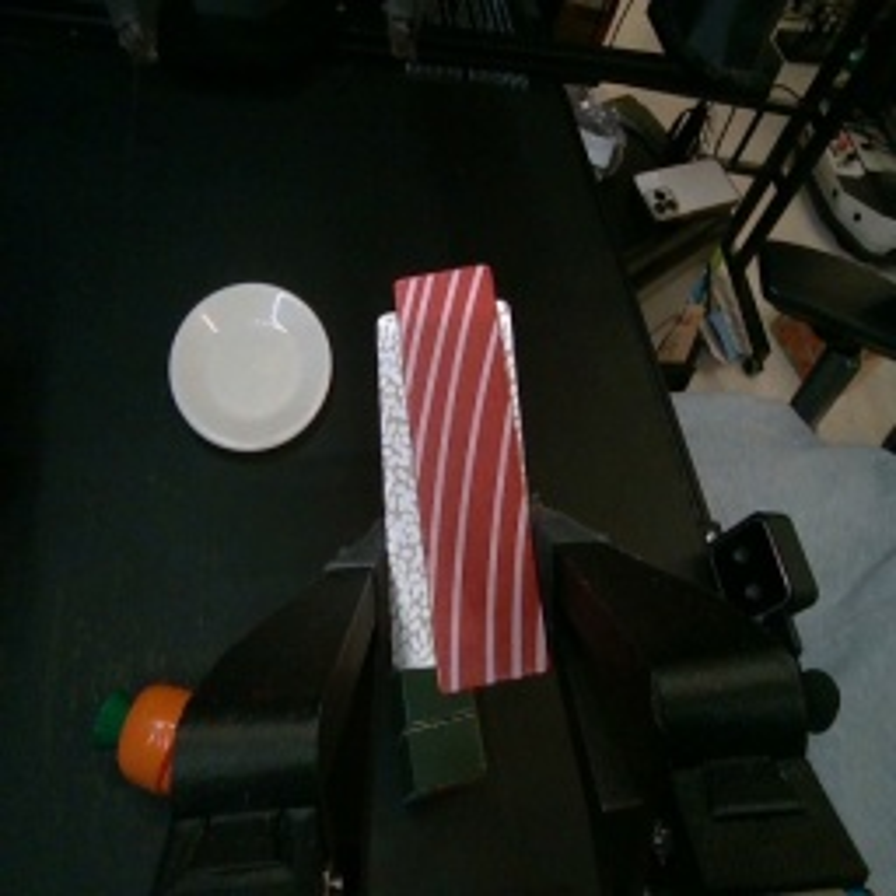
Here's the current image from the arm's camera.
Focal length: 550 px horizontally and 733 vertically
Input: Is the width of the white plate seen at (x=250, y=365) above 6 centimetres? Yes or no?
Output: yes
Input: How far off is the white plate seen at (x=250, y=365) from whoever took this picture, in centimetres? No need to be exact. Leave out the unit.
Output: 37
